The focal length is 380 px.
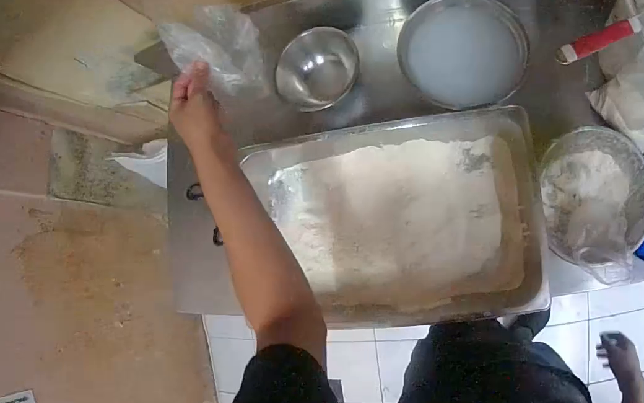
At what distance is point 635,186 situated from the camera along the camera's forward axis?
49.2 centimetres

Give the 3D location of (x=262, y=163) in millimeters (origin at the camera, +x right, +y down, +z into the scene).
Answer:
(-123, -77, 781)

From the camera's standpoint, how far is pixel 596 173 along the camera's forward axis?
55.3 centimetres

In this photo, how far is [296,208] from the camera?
2.441ft

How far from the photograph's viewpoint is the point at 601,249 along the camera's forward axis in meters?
0.49

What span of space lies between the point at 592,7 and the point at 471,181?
0.52 metres

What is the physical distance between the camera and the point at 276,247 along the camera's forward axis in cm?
46.9

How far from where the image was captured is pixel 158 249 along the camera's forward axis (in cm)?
156.4

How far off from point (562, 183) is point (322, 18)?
1.991 ft

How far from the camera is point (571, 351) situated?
4.157 ft

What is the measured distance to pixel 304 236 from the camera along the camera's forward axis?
740mm

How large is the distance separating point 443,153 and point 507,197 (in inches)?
5.53

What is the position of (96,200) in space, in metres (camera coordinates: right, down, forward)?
(-0.862, -0.002, 1.254)

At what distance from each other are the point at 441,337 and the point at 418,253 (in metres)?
0.16

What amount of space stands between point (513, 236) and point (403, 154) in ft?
0.80

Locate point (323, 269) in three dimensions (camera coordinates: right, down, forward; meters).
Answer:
(0.000, 0.129, 0.720)

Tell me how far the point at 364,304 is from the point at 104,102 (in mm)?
1037

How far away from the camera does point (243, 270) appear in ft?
1.50
